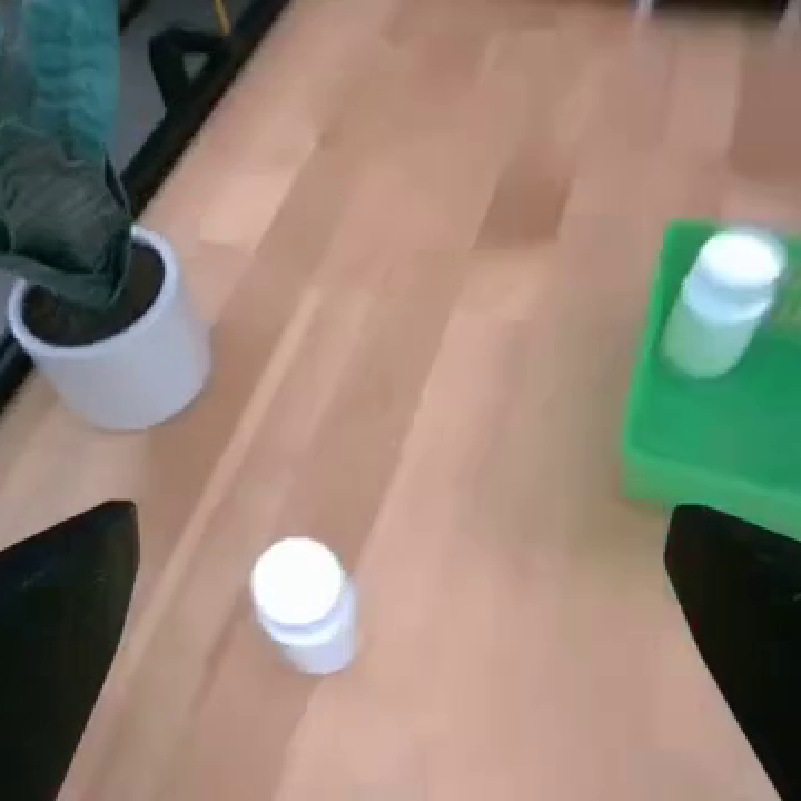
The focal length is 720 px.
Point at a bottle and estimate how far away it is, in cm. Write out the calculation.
Pixel: (303, 592)
Endpoints: (262, 629), (350, 585)
Size in the image = sqrt((350 - 262)**2 + (629 - 585)**2) = 98 px
Real size ~ 4.0 cm
Distance from the camera = focal length * real size / size in the image = 720 * 4.0 / 98 = 29.4 cm
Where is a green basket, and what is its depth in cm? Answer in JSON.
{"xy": [784, 443], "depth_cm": 35.9}
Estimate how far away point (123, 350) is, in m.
0.37
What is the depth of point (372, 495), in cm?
37.7
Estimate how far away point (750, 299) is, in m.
0.33
